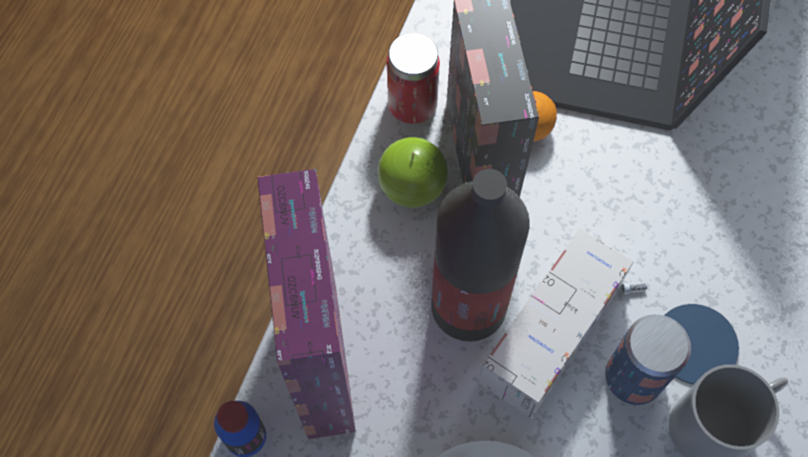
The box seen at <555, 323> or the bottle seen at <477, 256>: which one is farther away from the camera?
The box, I'd say.
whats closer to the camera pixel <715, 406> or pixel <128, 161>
Pixel <715, 406>, it seems.
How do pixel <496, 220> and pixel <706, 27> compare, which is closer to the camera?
Pixel <496, 220> is closest.
